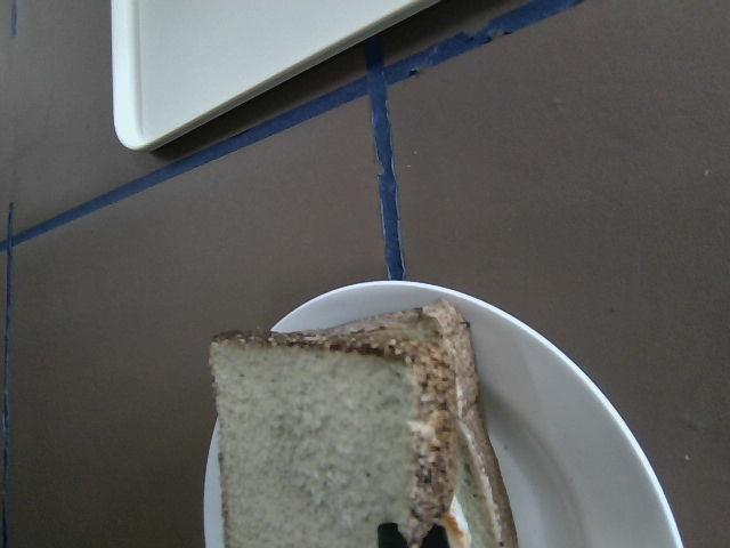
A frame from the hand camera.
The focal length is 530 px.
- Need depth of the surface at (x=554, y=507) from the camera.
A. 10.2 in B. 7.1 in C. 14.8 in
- B.
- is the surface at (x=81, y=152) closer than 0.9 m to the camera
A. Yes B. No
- A.
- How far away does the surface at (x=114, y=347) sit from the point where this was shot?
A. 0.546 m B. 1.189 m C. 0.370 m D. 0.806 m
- C.
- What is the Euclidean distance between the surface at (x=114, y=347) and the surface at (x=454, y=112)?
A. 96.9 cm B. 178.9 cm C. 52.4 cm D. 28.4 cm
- D.
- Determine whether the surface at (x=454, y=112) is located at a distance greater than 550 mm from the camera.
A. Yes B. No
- B.
